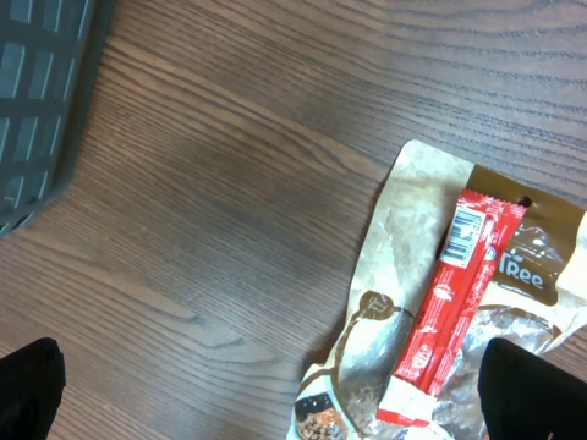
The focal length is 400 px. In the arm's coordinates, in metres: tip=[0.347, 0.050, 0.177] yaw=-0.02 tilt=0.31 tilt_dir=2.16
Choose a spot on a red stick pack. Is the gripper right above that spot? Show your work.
Red stick pack: pixel (487, 219)
Where the gripper would land: (312, 218)
Offset right in the picture ≈ 0.098 m
Offset up in the picture ≈ 0.012 m
Picture right, in the arm's axes = (cos(yaw), sin(yaw)) = (cos(-0.02), sin(-0.02)) = (1.000, -0.020)
Picture up, in the arm's axes = (-sin(yaw), cos(yaw)) = (0.020, 1.000)
Move = offset right × picture right + offset up × picture up = 0.098 × (1.000, -0.020) + 0.012 × (0.020, 1.000) = (0.098, 0.010) m
Target = tip + move = (0.347, 0.050) + (0.098, 0.010) = (0.445, 0.060) m
Distance to move = √(0.098² + 0.010²) = 0.099 m
Lined up (within 0.02 m)? 0.099 ≥ 0.02, so no
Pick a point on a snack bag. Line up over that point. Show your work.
Snack bag: pixel (569, 262)
Where the gripper would land: (312, 218)
Offset right in the picture ≈ 0.150 m
Offset up in the picture ≈ -0.014 m
Picture right, in the arm's axes = (cos(yaw), sin(yaw)) = (cos(-0.02), sin(-0.02)) = (1.000, -0.020)
Picture up, in the arm's axes = (-sin(yaw), cos(yaw)) = (0.020, 1.000)
Move = offset right × picture right + offset up × picture up = 0.150 × (1.000, -0.020) + (-0.014) × (0.020, 1.000) = (0.150, -0.017) m
Target = tip + move = (0.347, 0.050) + (0.150, -0.017) = (0.497, 0.033) m
Distance to move = √(0.150² + (-0.017)²) = 0.151 m
Lined up to begin with (within 0.02 m)? 0.151 ≥ 0.02, so no
